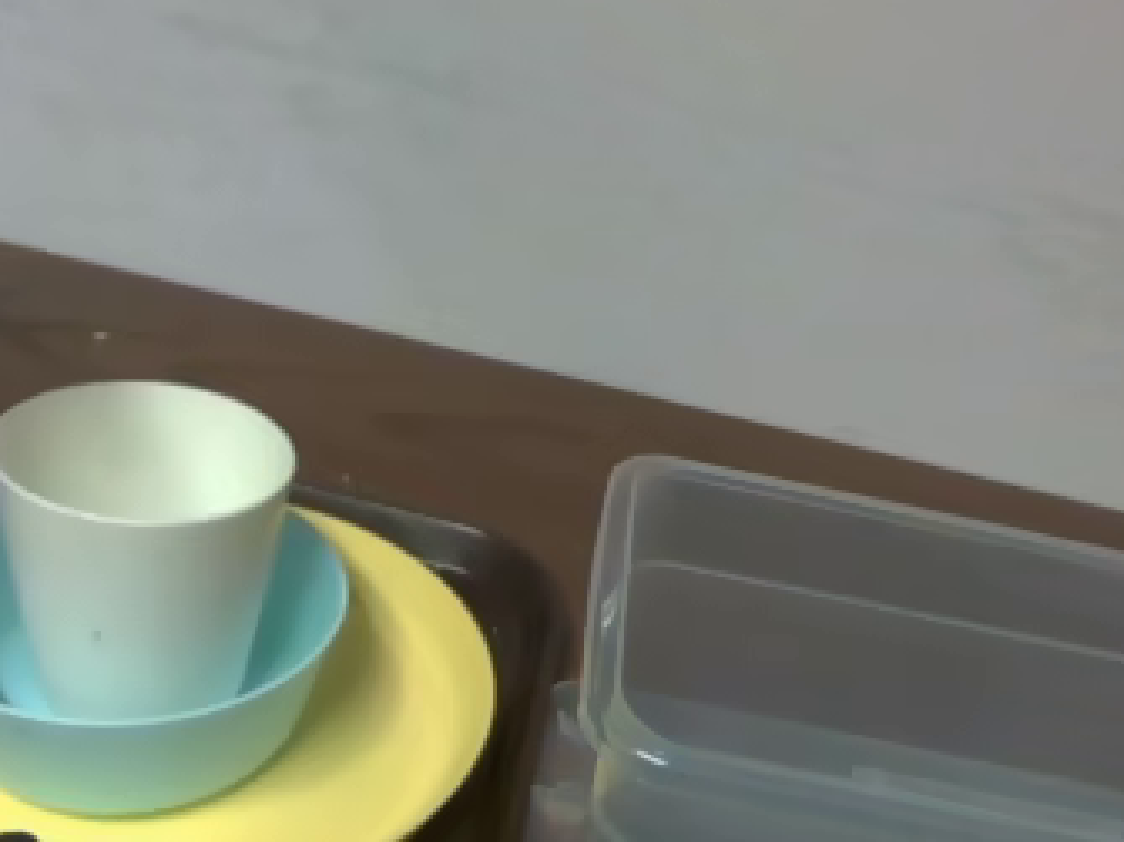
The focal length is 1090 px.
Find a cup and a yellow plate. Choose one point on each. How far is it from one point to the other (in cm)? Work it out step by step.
Cup: at (139, 467), depth: about 30.5 cm
Yellow plate: at (290, 833), depth: about 29.0 cm
Offset across the image: about 10.9 cm
Depth offset = 30.5 - 29.0 = 1.5 cm
Total distance = sqrt(offset across the image^2 + depth offset^2) = sqrt(10.9^2 + 1.5^2) = 11.0 cm
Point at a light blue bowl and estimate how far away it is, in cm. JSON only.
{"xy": [132, 766], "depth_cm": 27.5}
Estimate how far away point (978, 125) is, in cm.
52.4
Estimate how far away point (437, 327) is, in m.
0.611
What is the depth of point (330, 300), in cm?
61.1
